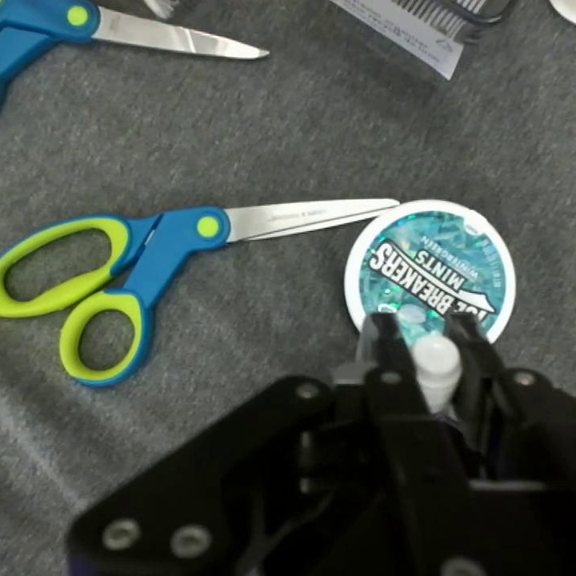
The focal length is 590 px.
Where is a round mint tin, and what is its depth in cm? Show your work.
Pixel: (431, 256)
Edges: (343, 274), (514, 269)
Size in the image = √((514 - 343)² + (274 - 269)²) = 171 px
Physical size ≈ 7.8 cm
Depth = focal length · physical size / size in the image = 590 · 7.8 / 171 = 26.9 cm
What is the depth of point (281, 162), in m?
0.29
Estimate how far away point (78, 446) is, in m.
0.29
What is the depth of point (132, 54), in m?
0.29
